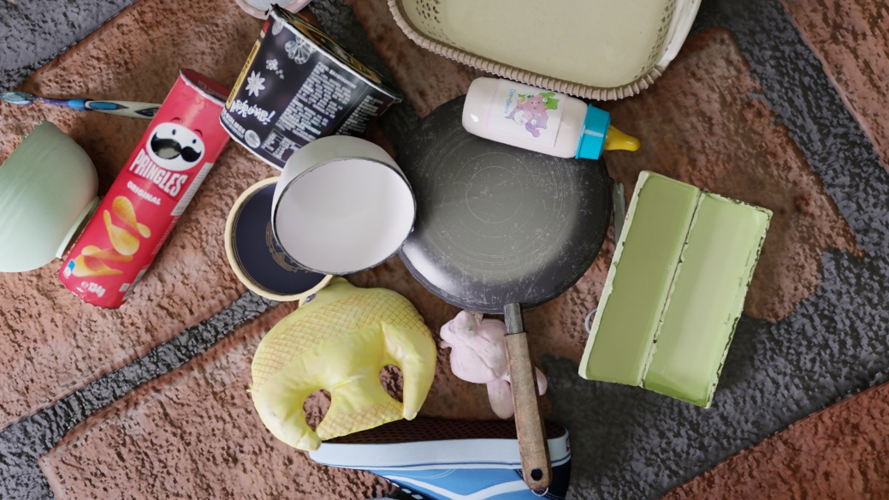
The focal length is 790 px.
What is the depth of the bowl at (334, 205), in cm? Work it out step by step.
Opposite edges: (271, 205), (415, 205)
Physical span ≈ 11.8 cm
Span in pixels = 415 - 271 = 144 px
Depth = focal length · physical span / span in pixels = 790 · 11.8 / 144 = 64.7 cm
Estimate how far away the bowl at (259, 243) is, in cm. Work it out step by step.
Opposite edges: (244, 191), (304, 297)
Physical span ≈ 11.5 cm
Span in pixels = √((304 - 244)² + (297 - 191)²) = 122 px
Depth = focal length · physical span / span in pixels = 790 · 11.5 / 122 = 74.5 cm
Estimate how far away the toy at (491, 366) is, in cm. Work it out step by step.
Opposite edges: (441, 326), (513, 417)
Physical span ≈ 10.6 cm
Span in pixels = √((513 - 441)² + (417 - 326)²) = 116 px
Depth = focal length · physical span / span in pixels = 790 · 10.6 / 116 = 72.2 cm
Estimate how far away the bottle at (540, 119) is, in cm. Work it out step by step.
Opposite edges: (464, 101), (639, 145)
Physical span ≈ 14.8 cm
Span in pixels = √((639 - 464)² + (145 - 101)²) = 180 px
Depth = focal length · physical span / span in pixels = 790 · 14.8 / 180 = 65.0 cm
